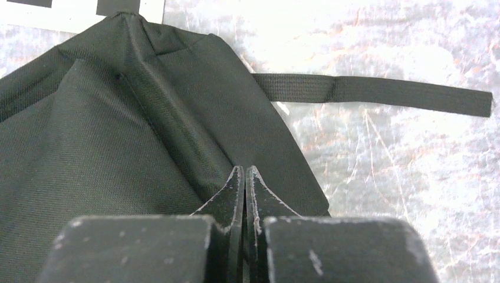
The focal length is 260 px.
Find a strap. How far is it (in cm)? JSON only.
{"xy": [377, 95], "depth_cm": 24.1}
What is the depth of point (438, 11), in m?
0.248
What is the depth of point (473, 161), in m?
0.249
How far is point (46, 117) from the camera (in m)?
0.205
